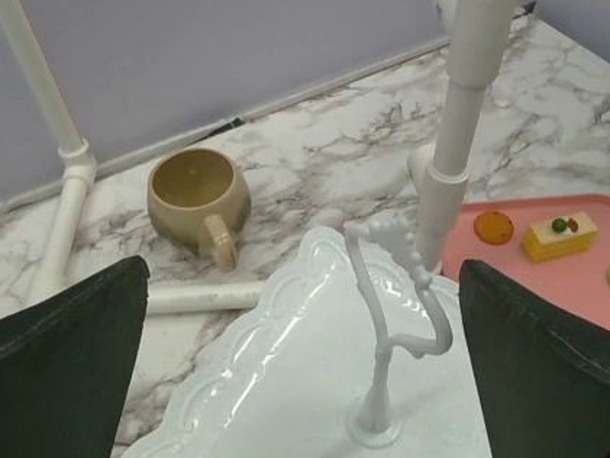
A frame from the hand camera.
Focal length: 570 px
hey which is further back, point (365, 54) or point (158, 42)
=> Point (365, 54).
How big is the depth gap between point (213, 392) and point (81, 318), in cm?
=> Approx. 12.9 cm.
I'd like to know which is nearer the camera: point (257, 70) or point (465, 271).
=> Point (465, 271).
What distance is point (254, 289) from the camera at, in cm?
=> Approx. 54.6 cm.
